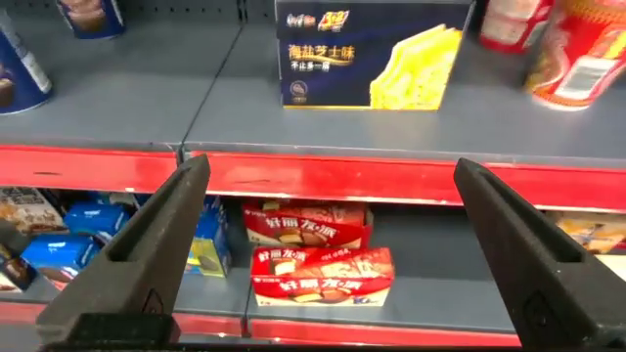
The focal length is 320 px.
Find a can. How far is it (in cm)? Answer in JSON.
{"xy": [581, 62], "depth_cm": 29.4}
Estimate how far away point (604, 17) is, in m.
0.266
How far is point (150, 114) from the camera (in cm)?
31.1
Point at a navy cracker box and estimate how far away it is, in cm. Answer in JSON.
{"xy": [368, 50], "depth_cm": 27.3}
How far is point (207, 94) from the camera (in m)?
0.339
